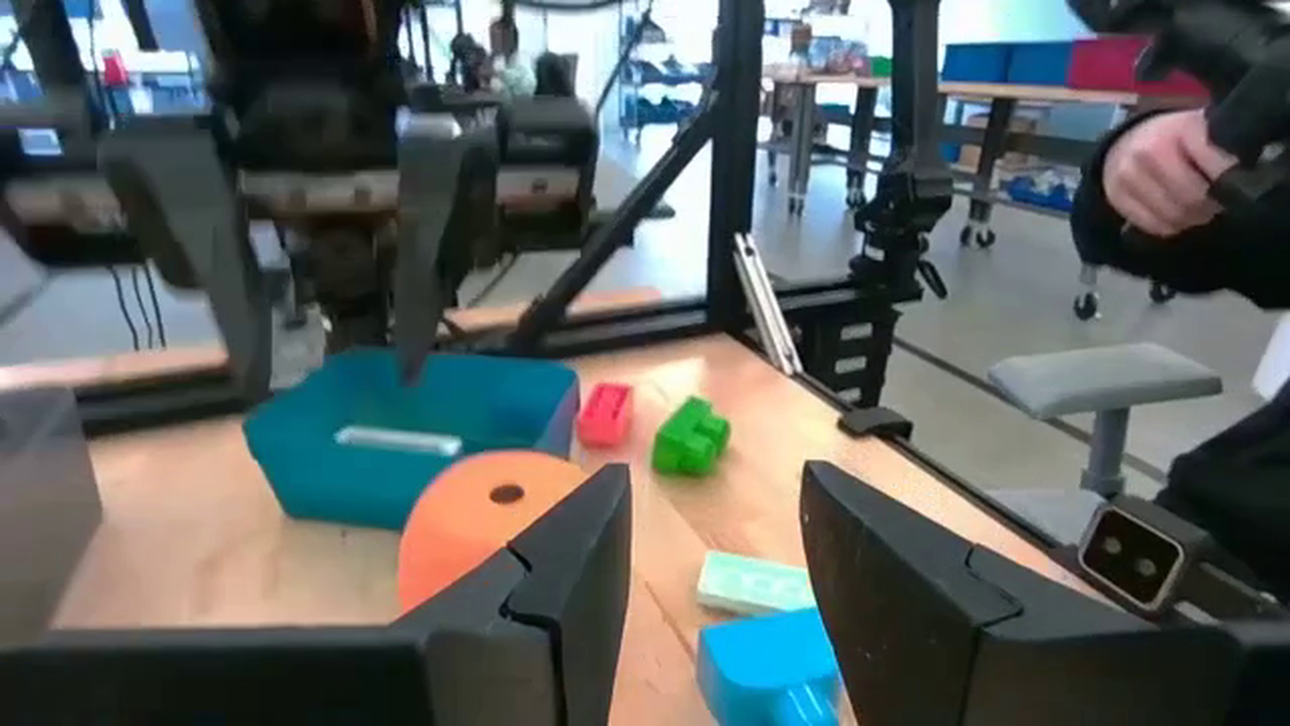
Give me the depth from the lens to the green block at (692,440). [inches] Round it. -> 18
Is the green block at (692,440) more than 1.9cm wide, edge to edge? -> Yes
